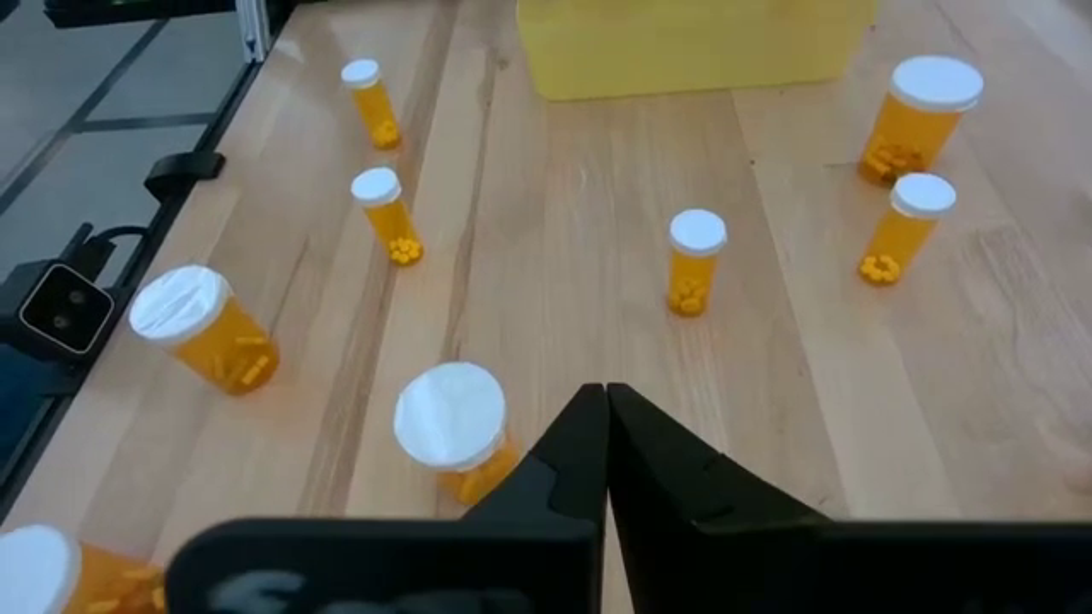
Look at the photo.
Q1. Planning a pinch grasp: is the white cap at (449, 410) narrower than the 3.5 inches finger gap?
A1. yes

